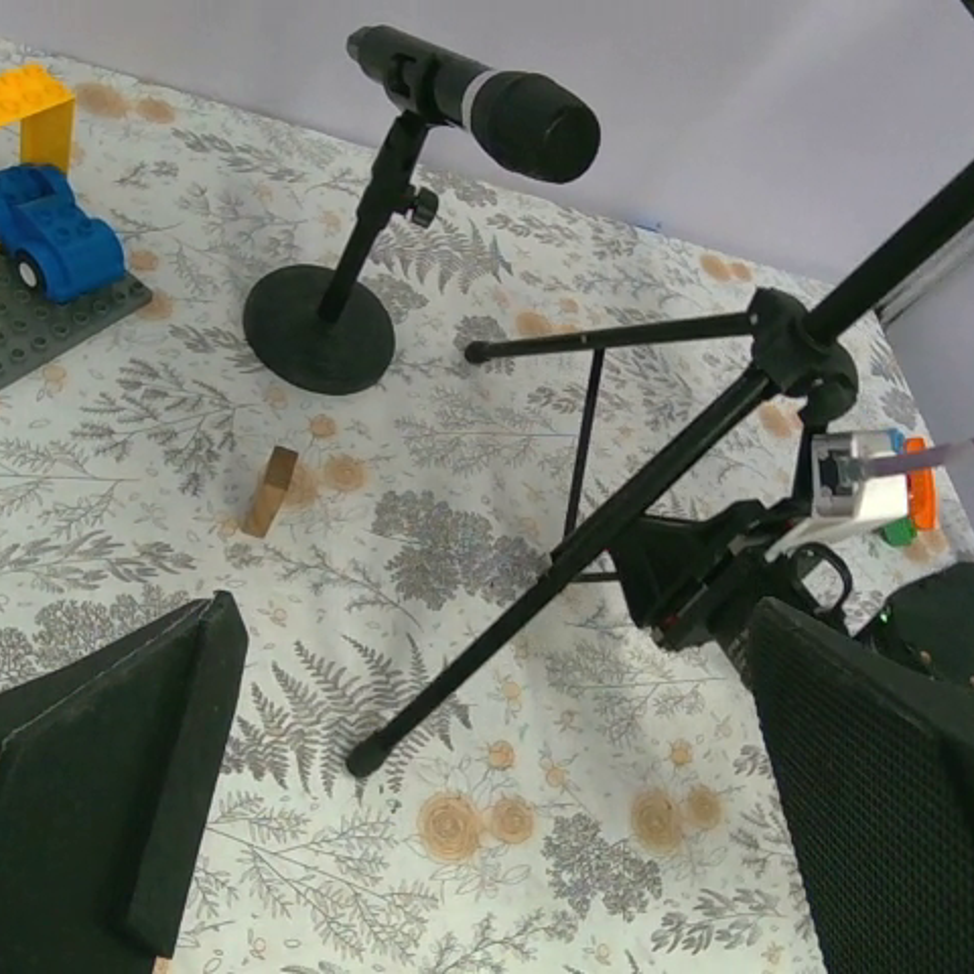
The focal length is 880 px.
Let me know if the black mic near (x=530, y=122) or the small wooden block near (x=279, y=475) is nearer to the fingertips. black mic
